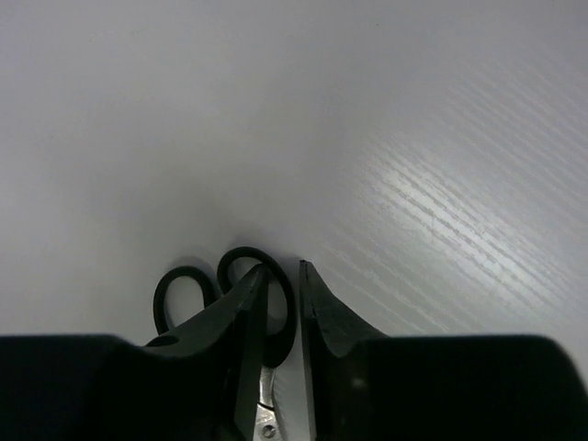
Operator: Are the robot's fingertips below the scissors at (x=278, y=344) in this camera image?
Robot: no
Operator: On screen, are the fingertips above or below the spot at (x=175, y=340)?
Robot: above
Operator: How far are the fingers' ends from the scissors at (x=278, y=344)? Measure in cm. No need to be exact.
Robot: 3
